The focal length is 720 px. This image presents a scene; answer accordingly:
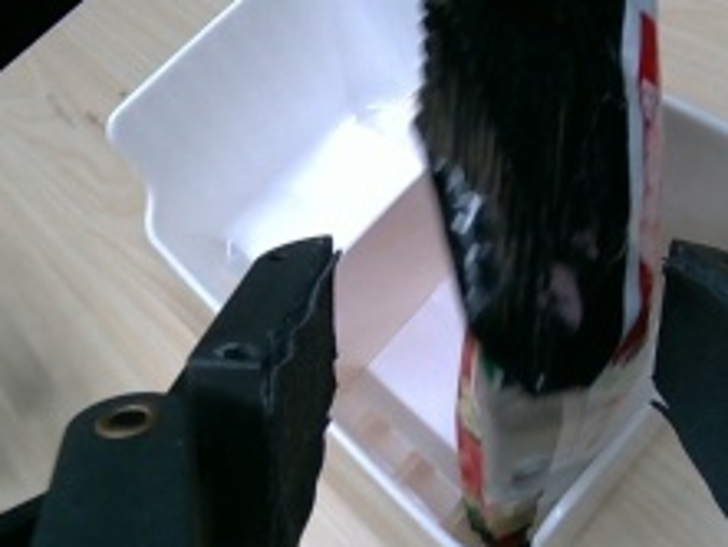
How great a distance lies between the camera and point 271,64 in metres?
0.327

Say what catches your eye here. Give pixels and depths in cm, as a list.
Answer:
- tub (225, 90): 32.1 cm

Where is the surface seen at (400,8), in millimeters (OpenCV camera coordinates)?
(15, -110, 291)

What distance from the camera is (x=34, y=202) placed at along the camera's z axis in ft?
1.443

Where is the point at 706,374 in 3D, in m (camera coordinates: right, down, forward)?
(0.042, 0.012, 0.085)

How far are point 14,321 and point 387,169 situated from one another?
216mm

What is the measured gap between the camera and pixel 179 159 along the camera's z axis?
0.326m

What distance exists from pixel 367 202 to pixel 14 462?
20.6 centimetres

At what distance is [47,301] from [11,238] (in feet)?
0.199

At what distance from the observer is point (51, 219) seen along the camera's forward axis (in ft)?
1.404

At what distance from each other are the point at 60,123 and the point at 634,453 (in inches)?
15.68

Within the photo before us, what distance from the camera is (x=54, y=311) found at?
39.2cm

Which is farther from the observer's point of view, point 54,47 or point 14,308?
point 54,47

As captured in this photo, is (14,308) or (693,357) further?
(14,308)

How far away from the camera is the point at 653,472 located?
9.73 inches

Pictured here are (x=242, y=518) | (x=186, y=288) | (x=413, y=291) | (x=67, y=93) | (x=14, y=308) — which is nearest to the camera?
(x=242, y=518)

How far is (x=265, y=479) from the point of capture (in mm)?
75

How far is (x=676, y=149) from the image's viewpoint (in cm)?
21.9
